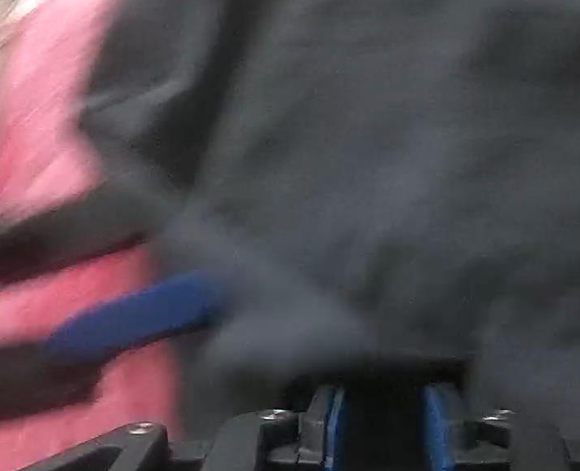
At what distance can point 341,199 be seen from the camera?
0.684ft

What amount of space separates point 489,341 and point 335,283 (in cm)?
5.7

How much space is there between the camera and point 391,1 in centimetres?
22.7

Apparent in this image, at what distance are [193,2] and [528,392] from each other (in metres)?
0.25

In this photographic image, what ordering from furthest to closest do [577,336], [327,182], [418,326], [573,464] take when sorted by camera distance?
[327,182], [418,326], [577,336], [573,464]

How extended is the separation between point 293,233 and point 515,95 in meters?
0.09

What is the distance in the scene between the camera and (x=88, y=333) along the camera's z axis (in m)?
0.20

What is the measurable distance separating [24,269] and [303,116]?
0.422 feet

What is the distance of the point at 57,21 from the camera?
51.9cm

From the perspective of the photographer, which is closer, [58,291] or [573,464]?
[573,464]

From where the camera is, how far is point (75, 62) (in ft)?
1.46

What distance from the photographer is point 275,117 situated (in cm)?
24.8

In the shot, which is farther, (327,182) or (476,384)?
(327,182)

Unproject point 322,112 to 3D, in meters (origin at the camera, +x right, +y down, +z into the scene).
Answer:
(0.012, -0.047, 0.231)

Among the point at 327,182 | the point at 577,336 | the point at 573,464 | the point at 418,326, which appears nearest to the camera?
the point at 573,464

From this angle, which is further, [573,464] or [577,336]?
[577,336]

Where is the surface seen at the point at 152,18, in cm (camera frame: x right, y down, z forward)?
(-7.5, -11.3, 30.1)

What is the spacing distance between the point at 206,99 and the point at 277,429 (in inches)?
8.10

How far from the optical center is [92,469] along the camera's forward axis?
81 mm

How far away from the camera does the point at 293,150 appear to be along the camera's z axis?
23.4 cm

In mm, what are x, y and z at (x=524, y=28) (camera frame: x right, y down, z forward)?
(75, -69, 182)

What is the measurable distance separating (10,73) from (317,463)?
57.0cm

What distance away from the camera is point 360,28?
233mm
